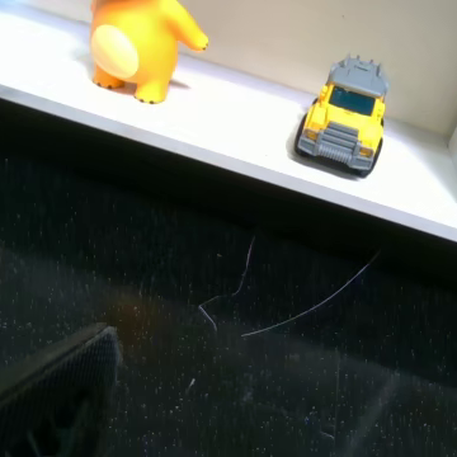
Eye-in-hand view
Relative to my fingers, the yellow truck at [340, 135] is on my right.
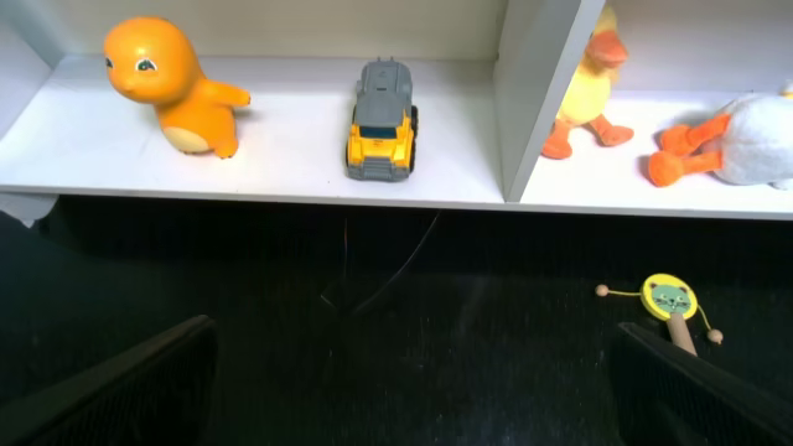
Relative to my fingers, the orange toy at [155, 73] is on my left.
